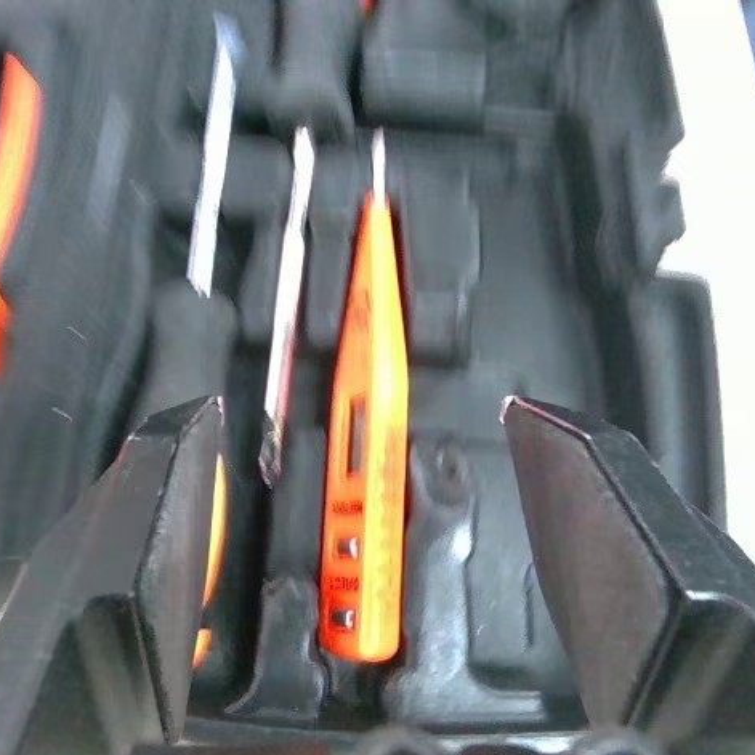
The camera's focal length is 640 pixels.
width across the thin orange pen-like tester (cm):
1.8
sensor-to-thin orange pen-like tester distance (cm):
13.2
